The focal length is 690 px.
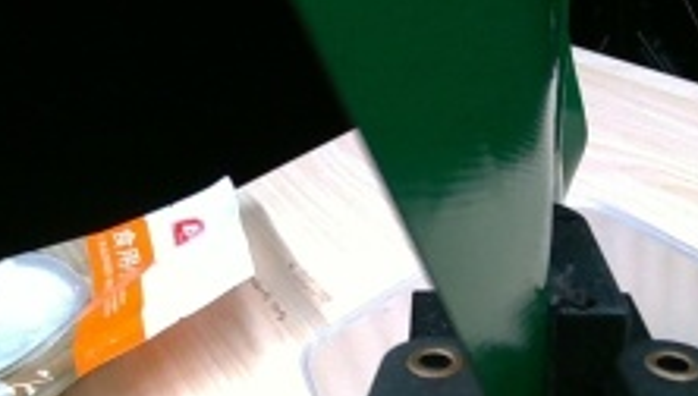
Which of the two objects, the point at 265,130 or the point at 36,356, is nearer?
the point at 36,356

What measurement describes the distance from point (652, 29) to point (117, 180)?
108.1 cm

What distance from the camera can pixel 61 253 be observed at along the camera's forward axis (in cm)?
45.1

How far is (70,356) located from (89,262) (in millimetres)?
94

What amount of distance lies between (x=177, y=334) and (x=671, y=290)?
27.8 centimetres

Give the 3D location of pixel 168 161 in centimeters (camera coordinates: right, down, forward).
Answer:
(-22.0, -4.5, 88.8)

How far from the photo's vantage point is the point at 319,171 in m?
0.52

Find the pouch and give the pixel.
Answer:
[473,61]

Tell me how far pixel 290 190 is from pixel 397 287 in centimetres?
26.3

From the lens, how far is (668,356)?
6.9 cm

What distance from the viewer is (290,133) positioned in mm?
946

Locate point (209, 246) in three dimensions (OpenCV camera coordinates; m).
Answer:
(-0.077, 0.027, 0.398)

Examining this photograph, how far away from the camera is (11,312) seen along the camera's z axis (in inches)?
16.40

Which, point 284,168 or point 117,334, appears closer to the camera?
point 117,334

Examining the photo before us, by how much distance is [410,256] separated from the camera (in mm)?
405

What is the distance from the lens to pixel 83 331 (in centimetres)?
37.6

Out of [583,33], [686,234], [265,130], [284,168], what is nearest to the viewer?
[686,234]

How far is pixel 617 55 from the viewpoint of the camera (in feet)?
4.50
